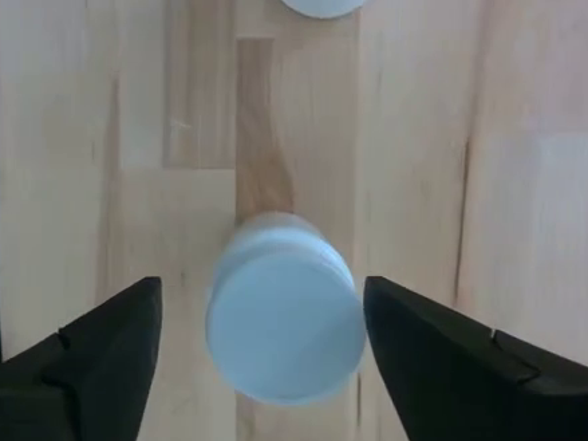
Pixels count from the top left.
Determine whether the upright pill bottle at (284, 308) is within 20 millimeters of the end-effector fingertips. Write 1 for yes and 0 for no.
1
